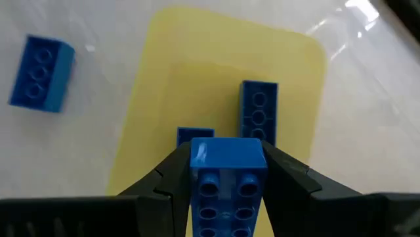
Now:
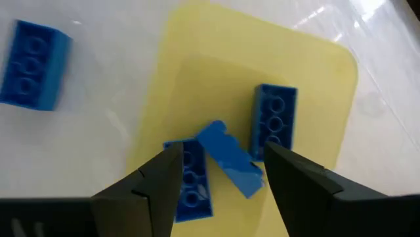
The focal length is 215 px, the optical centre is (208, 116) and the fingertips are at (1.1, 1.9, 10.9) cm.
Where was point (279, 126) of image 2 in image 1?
[263, 119]
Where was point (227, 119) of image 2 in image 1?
[214, 116]
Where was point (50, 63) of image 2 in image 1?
[56, 70]
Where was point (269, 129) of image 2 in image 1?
[253, 122]
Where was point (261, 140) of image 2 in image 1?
[246, 133]
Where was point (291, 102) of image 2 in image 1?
[272, 96]
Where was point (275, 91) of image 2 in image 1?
[257, 86]
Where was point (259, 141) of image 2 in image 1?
[244, 133]
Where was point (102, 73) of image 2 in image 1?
[102, 78]
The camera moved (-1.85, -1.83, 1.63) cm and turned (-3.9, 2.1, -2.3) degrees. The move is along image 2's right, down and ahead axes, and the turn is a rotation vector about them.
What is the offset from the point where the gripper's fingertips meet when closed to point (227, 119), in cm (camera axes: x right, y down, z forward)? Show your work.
Same point in image 1: (214, 116)
Lens distortion: small
Corrected for the turn = (214, 116) rotated by (3.9, -2.1, 2.3) degrees = (206, 101)
Parallax in x = 206 - 227 = -21 px
Pixels from centre = 206 - 208 = -2 px
Depth = (focal length * move right - pixels from centre * move ahead) / parallax = (215 * (-1.85) - (-2) * 1.63) / (-21) = (-397.75 - (-3.26)) / (-21) = -394.49 / (-21) = 18.8 cm
Right of the camera = (x - centre x) * depth / focal length = (227 - 208) * 18.8 / 215 = 1.7 cm
Down from the camera = (y - centre y) * depth / focal length = (119 - 116) * 18.8 / 215 = 0.3 cm
From the fingertips = (right, down, depth) - fingertips = (1.7, 0.3, 18.8) - (1.1, 1.9, 10.9) = (0.6, -1.6, 7.9) cm
Between the fingers? no
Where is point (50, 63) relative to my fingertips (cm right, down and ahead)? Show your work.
Same point in image 1: (56, 70)
Lens distortion: small
Corrected for the turn = (56, 70) rotated by (3.9, -2.1, 2.3) degrees = (43, 46)
Parallax in y = 46 - 63 = -17 px
Pixels from centre = 46 - 116 = -70 px
Depth = (focal length * move down - pixels from centre * move ahead) / parallax = (215 * (-1.83) - (-70) * 1.63) / (-17) = (-393.45 - (-114.1)) / (-17) = -279.35 / (-17) = 16.4 cm
Right of the camera ≈ -12.3 cm
Down from the camera ≈ -4.1 cm
From the fingertips = (right, down, depth) - fingertips = (-12.3, -4.1, 16.4) - (1.1, 1.9, 10.9) = (-13.4, -6.0, 5.5) cm
Between the fingers? no
